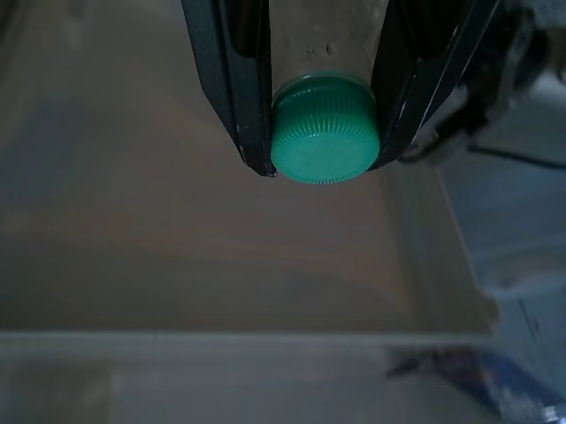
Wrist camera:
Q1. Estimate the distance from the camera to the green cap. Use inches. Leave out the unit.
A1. 3

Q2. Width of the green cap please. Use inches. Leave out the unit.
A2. 1

